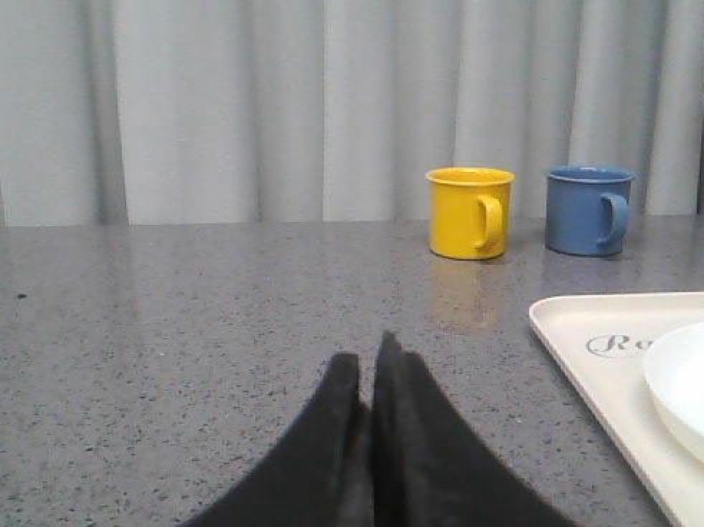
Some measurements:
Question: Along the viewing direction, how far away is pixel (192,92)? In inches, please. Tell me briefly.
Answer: 28.5 inches.

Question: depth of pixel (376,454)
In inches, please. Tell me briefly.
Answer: Around 4.3 inches.

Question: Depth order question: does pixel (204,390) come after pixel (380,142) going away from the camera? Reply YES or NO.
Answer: NO

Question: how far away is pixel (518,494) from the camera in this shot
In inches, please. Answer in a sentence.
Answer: Pixel (518,494) sits about 3.0 inches away.

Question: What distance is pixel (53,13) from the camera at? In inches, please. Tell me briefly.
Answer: About 27.4 inches from the camera.

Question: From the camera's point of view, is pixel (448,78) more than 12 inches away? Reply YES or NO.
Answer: YES

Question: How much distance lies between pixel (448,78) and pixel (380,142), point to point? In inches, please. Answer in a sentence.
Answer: It comes to 4.0 inches.

